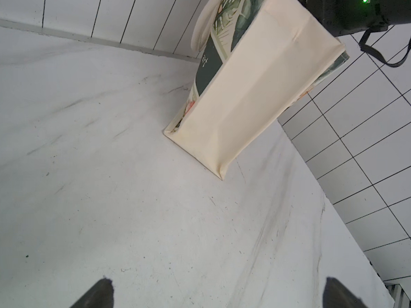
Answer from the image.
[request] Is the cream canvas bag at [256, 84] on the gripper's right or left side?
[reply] right
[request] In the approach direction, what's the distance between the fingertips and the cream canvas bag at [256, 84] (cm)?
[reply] About 27.9 cm.
